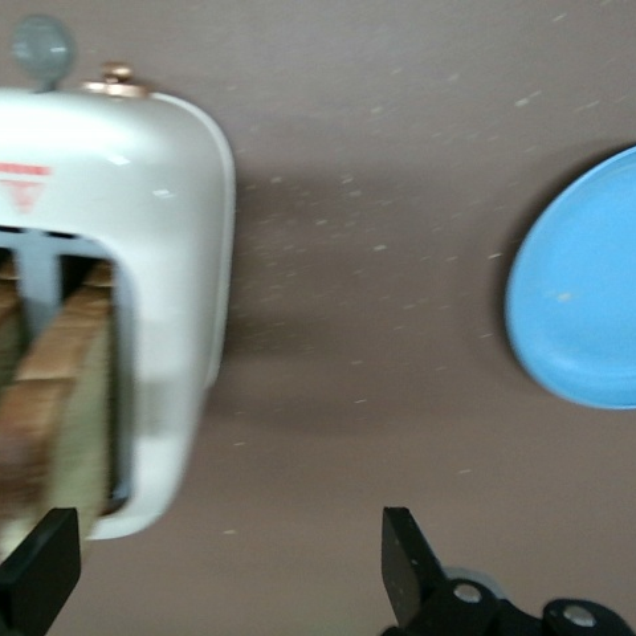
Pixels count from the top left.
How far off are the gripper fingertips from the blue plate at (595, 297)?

335 mm.

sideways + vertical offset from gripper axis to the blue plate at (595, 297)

251 mm right / 63 mm up.

